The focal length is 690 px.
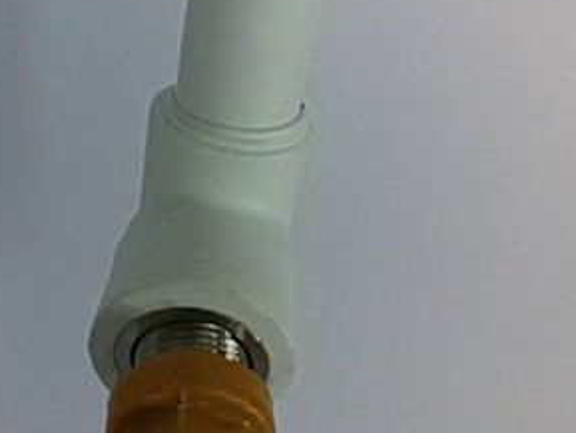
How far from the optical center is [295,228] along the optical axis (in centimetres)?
51.3

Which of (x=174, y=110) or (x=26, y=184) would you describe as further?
(x=26, y=184)

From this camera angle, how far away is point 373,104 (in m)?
0.484

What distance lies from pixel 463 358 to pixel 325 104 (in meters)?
0.261

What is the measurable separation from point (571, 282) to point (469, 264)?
0.349 feet

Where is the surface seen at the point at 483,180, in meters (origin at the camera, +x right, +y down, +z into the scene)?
(0.152, -0.027, 0.519)

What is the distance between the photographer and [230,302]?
4.61 inches

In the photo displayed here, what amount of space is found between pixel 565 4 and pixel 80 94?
0.360 metres

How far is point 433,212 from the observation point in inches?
20.64

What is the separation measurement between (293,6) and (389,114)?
15.13 inches

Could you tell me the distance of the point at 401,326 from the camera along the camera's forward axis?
562 mm

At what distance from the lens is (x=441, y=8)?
462 mm

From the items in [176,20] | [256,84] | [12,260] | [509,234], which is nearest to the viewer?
[256,84]

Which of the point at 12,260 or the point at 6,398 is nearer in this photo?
the point at 12,260

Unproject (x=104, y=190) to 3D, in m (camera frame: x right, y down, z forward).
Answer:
(-0.132, -0.019, 0.482)

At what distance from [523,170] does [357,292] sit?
0.162 m

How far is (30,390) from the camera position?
54.4cm

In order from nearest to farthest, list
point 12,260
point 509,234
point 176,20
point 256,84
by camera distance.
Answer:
point 256,84 → point 176,20 → point 12,260 → point 509,234

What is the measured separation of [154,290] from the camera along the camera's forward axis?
0.116 m

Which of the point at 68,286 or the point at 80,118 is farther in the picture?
the point at 68,286

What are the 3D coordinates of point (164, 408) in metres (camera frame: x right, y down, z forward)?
(-0.018, 0.029, 0.102)

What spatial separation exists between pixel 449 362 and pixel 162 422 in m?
0.519

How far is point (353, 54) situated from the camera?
46.7 centimetres
